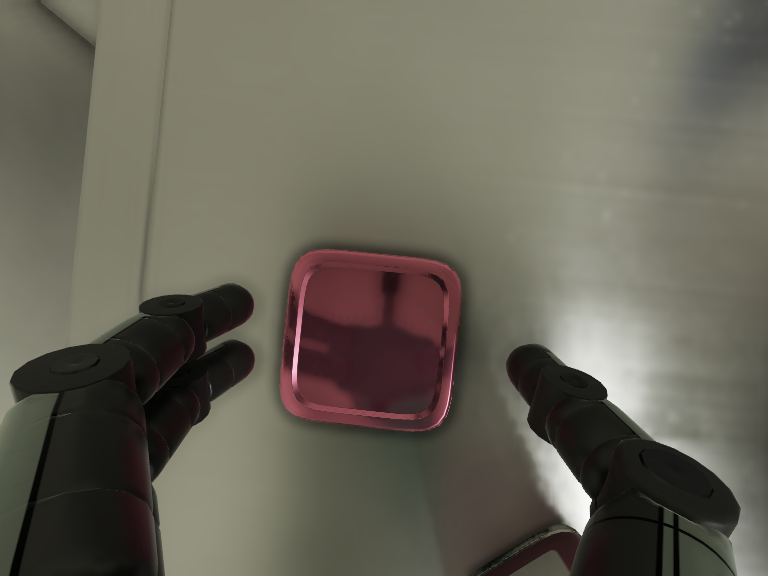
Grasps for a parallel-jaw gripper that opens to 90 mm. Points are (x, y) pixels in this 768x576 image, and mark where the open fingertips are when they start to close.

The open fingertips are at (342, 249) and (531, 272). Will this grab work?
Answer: No

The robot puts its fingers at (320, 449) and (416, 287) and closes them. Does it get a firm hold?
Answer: No

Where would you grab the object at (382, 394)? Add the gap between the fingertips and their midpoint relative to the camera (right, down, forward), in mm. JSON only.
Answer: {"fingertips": [[278, 325], [466, 346]], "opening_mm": 90, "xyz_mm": [-6, 23, 158]}

